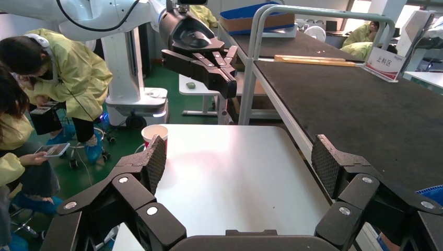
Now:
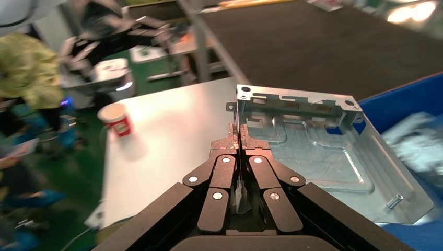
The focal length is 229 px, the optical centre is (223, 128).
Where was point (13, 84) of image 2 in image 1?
[62, 90]
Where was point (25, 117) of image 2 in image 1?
[62, 122]
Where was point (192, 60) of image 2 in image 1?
[231, 104]
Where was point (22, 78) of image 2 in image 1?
[72, 87]
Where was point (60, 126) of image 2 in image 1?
[92, 137]
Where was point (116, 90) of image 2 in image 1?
[153, 115]
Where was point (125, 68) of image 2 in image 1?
[165, 98]
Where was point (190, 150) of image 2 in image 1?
[222, 191]
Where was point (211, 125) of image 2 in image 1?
[247, 169]
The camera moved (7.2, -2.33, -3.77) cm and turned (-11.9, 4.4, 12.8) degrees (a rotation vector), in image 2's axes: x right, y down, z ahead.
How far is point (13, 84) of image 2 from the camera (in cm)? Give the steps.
Match in image 1: (62, 90)
Lens distortion: small
With the camera's turn undone = (62, 90) rotated by (11.9, -4.4, -12.8) degrees = (16, 79)
Parallax in y = 79 - 84 = -5 px, too small to triangulate
Depth by eye ≈ 123.9 cm
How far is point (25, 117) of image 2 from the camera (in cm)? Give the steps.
Match in image 1: (62, 122)
Lens distortion: small
With the camera's turn undone = (62, 122) rotated by (11.9, -4.4, -12.8) degrees = (30, 113)
Parallax in x = 30 - 25 = 5 px, too small to triangulate
Depth by eye ≈ 146.6 cm
